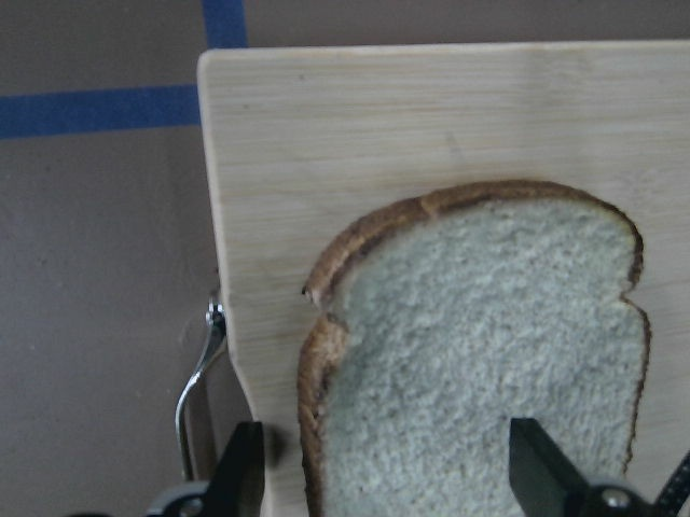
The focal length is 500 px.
tool tip to the bread @ (475,307): 0.057 meters
